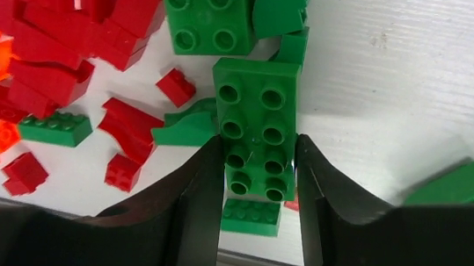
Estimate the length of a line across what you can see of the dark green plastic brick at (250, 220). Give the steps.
Physical size ≈ 1.7 cm
Endpoints: (249, 232), (252, 201)
Size in pixels = sqrt((252 - 249)^2 + (232 - 201)^2) = 31 px
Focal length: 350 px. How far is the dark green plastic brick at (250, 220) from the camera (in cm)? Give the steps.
Depth = focal length * physical size / size in pixels = 350 * 1.7 / 31 = 19.2 cm
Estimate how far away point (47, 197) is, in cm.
22.9
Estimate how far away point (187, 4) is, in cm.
12.6
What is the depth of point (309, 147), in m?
0.124
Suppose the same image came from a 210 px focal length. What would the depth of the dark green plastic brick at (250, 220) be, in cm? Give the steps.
Depth = focal length * physical size / size in pixels = 210 * 1.7 / 31 = 11.5 cm
